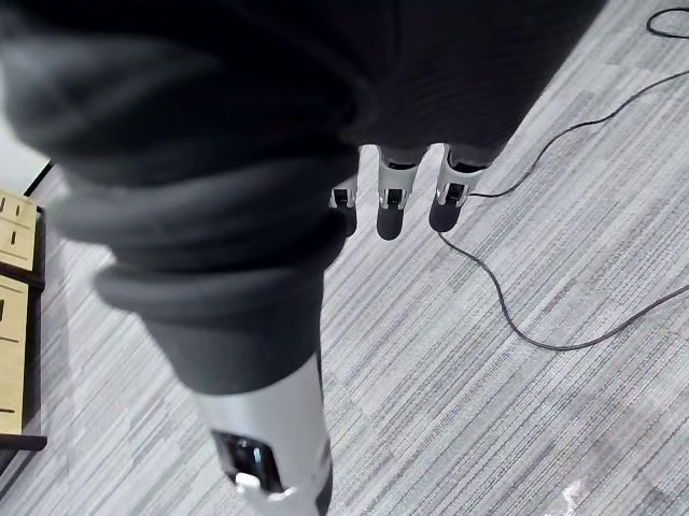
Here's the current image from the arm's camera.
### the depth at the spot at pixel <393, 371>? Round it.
0.70 m.

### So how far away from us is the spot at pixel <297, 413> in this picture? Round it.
0.09 m.

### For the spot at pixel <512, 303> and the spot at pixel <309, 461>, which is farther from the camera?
The spot at pixel <512, 303>.

